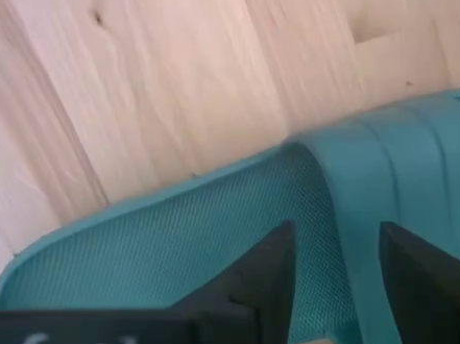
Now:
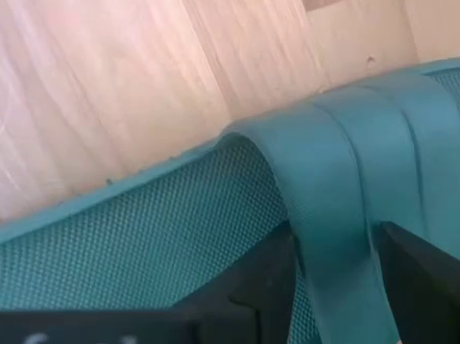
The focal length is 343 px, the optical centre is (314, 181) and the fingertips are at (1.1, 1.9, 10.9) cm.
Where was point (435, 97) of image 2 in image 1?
out of view
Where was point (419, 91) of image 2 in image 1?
[449, 113]
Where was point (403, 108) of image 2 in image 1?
[434, 128]
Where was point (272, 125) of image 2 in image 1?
[324, 137]
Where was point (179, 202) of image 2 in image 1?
[249, 193]
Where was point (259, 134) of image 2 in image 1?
[313, 144]
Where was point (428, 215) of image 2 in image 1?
[454, 223]
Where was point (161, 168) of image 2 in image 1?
[232, 167]
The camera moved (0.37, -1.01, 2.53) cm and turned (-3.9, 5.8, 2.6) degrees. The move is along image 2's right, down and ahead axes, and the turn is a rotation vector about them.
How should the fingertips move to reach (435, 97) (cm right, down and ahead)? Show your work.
Match in image 1: out of view, so can't triangulate
Depth ≈ 11.7 cm
Right of the camera = (x - centre x) · depth / focal length = (435 - 314) · 11.7 / 343 = 4.1 cm
Down from the camera = (y - centre y) · depth / focal length = (97 - 181) · 11.7 / 343 = -2.9 cm
Offset = (right, down, depth) - fingertips = (4.1, -2.9, 11.7) - (1.1, 1.9, 10.9) = (3.0, -4.8, 0.8) cm
Between the fingers? no
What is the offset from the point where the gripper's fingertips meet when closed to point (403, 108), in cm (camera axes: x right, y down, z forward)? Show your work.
Match in image 1: (434, 128)
Lens distortion: small
With the camera's turn undone = (434, 128) rotated by (3.9, -5.8, -2.6) degrees = (395, 101)
Parallax in x = 395 - 403 = -8 px, too small to triangulate
Depth ≈ 11.1 cm
Right of the camera = (x - centre x) · depth / focal length = (403 - 314) · 11.1 / 343 = 2.9 cm
Down from the camera = (y - centre y) · depth / focal length = (108 - 181) · 11.1 / 343 = -2.4 cm
Offset = (right, down, depth) - fingertips = (2.9, -2.4, 11.1) - (1.1, 1.9, 10.9) = (1.8, -4.3, 0.2) cm
Between the fingers? no
